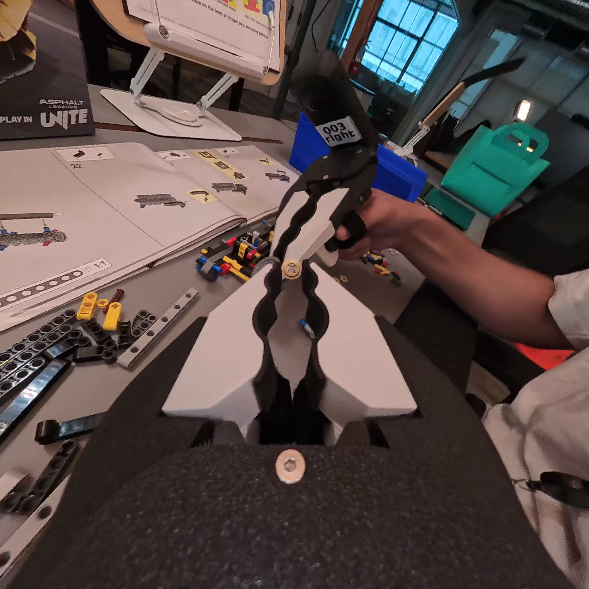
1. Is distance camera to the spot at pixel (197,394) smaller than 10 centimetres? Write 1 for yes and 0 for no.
1
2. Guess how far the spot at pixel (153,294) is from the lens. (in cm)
22.1 centimetres
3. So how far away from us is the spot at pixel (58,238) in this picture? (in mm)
216 millimetres
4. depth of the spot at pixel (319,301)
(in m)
0.105 metres
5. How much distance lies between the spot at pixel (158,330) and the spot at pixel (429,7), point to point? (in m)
7.867 metres
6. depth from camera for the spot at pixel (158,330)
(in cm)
19.2 centimetres
